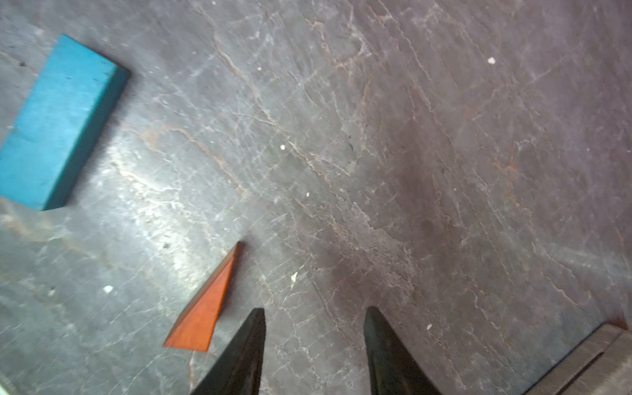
| the blue bar @ (56, 125) vs point (482, 239) nearer | the blue bar @ (56, 125) |
| depth reading for point (206, 135) | 156 millimetres |
| camera proximity point (304, 343) vs point (269, 106) | point (269, 106) |
| point (581, 255) distance to camera | 258 millimetres |
| measured depth of point (264, 169) | 168 millimetres |
